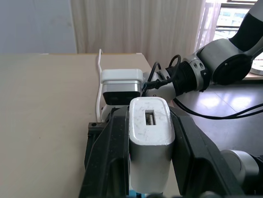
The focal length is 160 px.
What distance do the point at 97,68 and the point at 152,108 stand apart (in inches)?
18.10

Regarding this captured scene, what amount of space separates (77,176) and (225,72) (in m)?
0.26

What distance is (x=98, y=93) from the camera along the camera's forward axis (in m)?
0.38

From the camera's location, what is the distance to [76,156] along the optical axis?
0.753 ft

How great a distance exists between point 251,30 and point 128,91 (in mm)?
214

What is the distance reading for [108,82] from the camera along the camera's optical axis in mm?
170

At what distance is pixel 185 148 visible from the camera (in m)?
0.07

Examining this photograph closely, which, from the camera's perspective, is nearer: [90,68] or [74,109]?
[74,109]

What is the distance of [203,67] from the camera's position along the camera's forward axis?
0.26 meters

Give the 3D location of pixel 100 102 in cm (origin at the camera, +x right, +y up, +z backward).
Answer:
(-6.7, -0.6, -34.9)

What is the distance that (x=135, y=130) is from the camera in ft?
0.25

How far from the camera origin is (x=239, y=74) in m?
0.26

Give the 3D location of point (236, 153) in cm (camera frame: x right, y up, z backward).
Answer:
(22.3, -11.5, -34.2)

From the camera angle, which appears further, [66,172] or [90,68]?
[90,68]

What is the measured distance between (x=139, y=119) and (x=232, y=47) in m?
0.25

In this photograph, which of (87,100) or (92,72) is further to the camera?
(92,72)

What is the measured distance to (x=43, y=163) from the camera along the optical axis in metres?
0.22

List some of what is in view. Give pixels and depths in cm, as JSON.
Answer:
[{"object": "white charger", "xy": [150, 144], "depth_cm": 7.2}]
